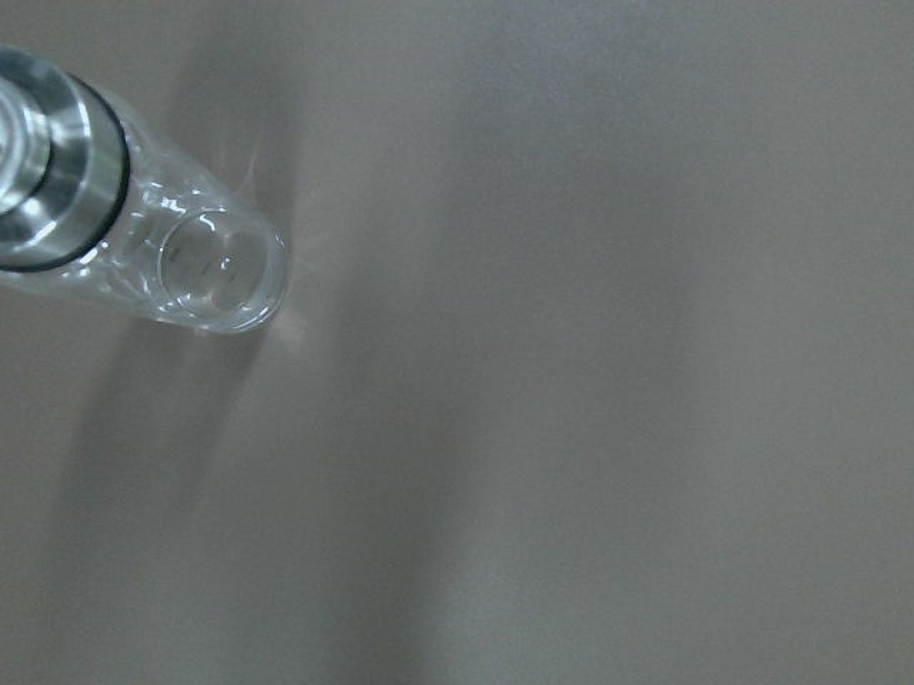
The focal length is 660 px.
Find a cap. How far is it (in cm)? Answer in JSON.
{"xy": [64, 163], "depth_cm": 15.4}
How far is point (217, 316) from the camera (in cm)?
27.0
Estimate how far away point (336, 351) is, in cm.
31.8
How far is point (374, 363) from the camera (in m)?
0.317
